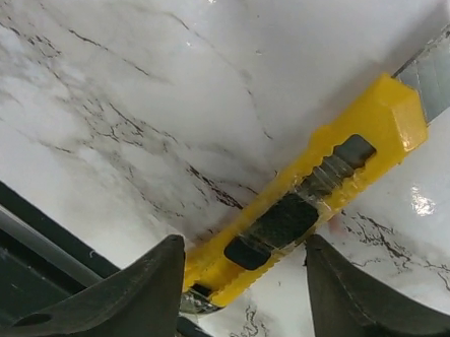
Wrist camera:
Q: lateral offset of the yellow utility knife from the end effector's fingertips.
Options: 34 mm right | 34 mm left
34 mm right
